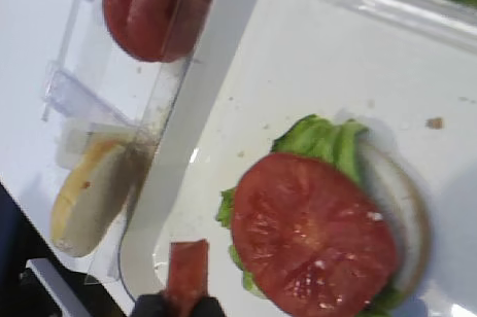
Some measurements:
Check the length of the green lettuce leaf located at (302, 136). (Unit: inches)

I'd put the green lettuce leaf located at (302, 136) at 1.0 inches.

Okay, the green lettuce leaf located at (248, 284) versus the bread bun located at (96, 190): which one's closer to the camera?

The nearer one is the green lettuce leaf.

